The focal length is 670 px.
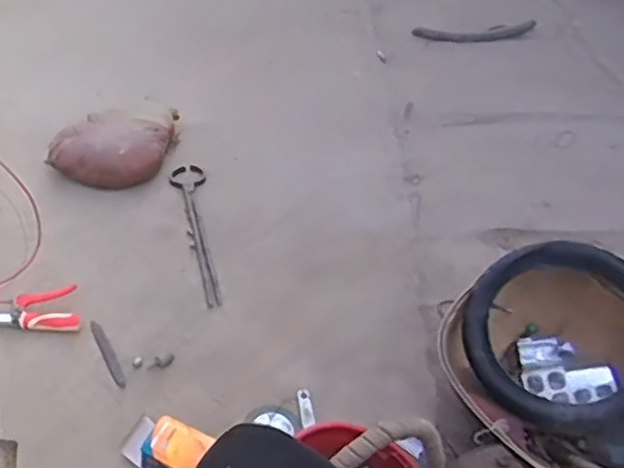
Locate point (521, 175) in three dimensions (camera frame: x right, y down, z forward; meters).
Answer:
(0.440, -0.125, 1.538)

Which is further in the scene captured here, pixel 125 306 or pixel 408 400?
pixel 125 306

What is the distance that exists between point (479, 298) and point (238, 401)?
0.411m

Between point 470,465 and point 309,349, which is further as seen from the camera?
point 309,349

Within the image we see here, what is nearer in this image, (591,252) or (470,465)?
(470,465)

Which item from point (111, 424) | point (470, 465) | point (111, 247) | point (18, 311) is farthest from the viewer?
point (111, 247)

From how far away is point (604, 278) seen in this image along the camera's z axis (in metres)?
1.064

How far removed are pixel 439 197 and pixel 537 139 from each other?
0.231 metres

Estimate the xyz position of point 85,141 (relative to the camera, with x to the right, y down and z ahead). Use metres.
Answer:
(-0.526, -0.216, 1.492)

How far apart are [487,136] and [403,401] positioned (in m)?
0.684

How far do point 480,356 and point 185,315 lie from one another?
0.508 m

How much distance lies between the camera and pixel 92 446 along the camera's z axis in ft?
3.205

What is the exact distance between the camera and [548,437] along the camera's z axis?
1.049m

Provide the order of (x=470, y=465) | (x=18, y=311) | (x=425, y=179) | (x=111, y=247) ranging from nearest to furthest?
(x=470, y=465), (x=18, y=311), (x=111, y=247), (x=425, y=179)

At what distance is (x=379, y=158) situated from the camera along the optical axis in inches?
61.42

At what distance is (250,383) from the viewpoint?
1.118 m

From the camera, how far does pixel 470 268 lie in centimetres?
138.8

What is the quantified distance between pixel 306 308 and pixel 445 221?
18.31 inches

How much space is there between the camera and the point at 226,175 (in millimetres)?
1662

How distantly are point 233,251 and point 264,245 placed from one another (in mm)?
64

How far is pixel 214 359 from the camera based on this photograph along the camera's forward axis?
1147 mm

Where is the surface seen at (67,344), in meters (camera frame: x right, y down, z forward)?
(-0.431, 0.196, 1.127)

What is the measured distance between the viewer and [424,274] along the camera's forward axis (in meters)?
1.398
